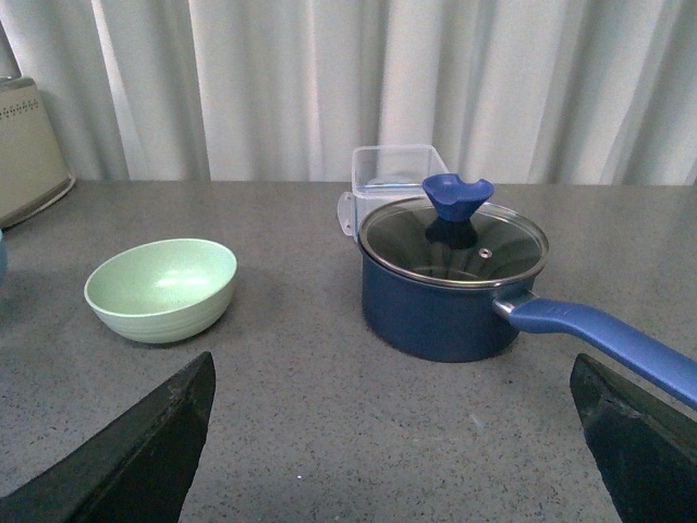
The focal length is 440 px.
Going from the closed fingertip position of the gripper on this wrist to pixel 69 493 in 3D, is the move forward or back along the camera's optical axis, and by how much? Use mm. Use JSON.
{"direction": "back", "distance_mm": 40}

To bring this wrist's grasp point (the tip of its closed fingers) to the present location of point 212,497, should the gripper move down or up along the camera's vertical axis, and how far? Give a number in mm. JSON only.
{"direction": "down", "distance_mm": 127}

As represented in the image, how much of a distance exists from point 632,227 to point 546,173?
8.23 inches

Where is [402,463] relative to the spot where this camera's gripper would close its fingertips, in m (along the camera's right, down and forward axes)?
(0.029, 0.114, 0.198)

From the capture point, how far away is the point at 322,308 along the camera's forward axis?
455 mm

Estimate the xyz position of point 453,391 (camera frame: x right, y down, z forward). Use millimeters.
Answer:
(86, 103, 356)

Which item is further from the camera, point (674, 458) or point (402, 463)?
point (402, 463)

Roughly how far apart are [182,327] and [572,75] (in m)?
0.717

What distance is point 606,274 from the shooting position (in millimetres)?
517

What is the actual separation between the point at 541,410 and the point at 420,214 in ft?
0.686

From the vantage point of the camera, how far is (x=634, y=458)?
0.264 feet

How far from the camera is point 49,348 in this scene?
1.318ft

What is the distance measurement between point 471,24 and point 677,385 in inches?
24.43

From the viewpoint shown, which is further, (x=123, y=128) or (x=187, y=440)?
(x=123, y=128)

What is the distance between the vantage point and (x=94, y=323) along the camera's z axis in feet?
1.423

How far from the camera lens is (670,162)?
0.771m

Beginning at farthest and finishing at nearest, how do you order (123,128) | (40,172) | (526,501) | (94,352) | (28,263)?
(123,128)
(40,172)
(28,263)
(94,352)
(526,501)

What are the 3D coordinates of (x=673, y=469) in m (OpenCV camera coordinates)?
(0.055, 0.034, 0.072)

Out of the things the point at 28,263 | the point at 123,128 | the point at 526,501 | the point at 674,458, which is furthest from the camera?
the point at 123,128

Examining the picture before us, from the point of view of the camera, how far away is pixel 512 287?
13.42 inches

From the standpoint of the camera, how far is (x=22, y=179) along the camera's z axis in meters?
0.647

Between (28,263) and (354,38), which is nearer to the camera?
(28,263)

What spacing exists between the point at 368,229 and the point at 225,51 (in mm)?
449

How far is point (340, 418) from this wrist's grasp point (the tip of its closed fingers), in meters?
0.250

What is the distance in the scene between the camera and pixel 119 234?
60.8 cm

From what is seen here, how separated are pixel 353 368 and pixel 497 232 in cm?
18.2

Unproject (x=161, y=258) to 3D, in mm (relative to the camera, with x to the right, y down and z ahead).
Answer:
(-200, -8, 462)
